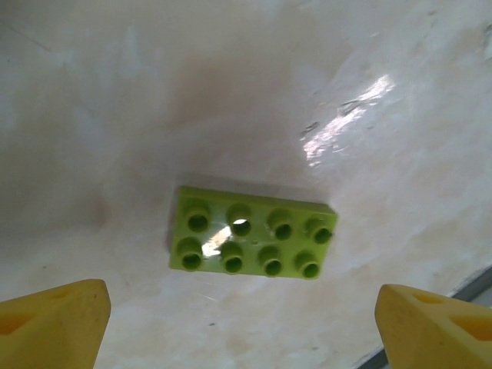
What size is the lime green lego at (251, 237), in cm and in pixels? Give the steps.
Physical size ≈ 6.2 cm
Edges: (174, 227), (328, 247)
Size in pixels = √((328 - 174)² + (247 - 227)²) = 155 px
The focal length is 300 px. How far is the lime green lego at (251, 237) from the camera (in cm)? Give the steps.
Depth = focal length · physical size / size in pixels = 300 · 6.2 / 155 = 12.0 cm
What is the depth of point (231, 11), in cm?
9.8
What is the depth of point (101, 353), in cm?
13.8
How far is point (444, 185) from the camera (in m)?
0.136
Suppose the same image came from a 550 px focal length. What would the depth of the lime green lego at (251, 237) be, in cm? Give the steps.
Depth = focal length · physical size / size in pixels = 550 · 6.2 / 155 = 22.0 cm
